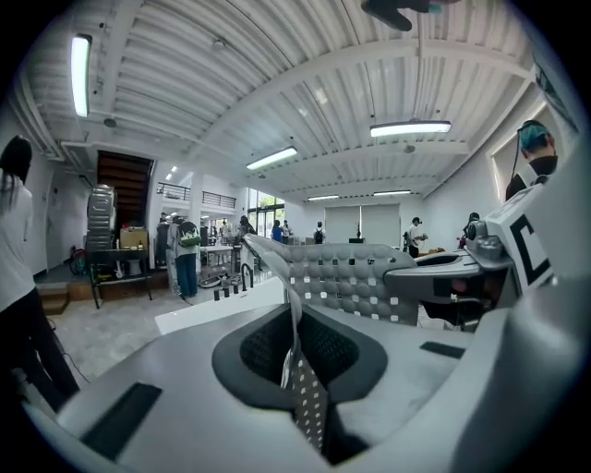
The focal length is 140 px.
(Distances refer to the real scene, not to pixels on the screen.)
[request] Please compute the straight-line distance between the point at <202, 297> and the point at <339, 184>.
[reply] 16.4 feet
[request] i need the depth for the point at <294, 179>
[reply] 13.9 feet
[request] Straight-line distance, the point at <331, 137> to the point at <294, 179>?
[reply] 7.1 feet
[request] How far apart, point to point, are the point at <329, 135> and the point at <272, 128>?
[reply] 3.3 feet
